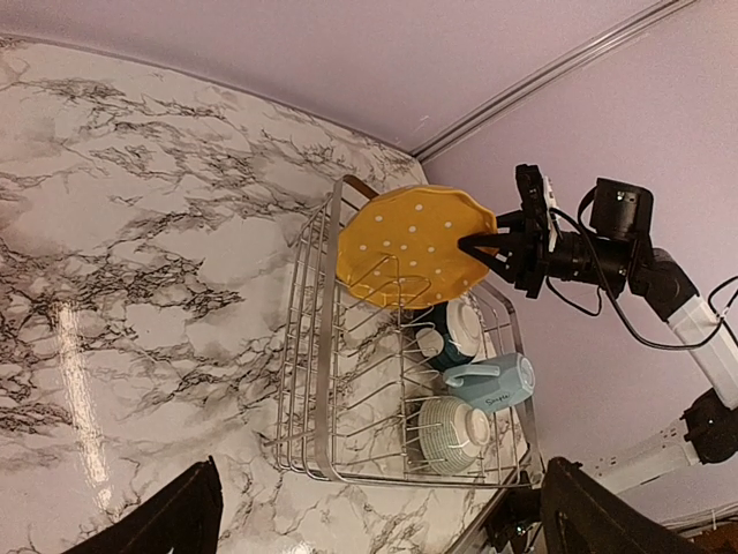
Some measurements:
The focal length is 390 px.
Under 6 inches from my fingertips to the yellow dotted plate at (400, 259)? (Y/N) N
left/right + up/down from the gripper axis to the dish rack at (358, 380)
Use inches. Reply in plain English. To center the dish rack at (358, 380) on the tool axis, the gripper moves 0.9 inches left and 8.1 inches down.
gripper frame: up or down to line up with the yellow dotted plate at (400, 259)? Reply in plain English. In gripper coordinates, pointing straight at the yellow dotted plate at (400, 259) requires the gripper to move down.
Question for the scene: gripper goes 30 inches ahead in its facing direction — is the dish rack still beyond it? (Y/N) N
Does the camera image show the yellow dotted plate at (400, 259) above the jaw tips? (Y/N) Y.
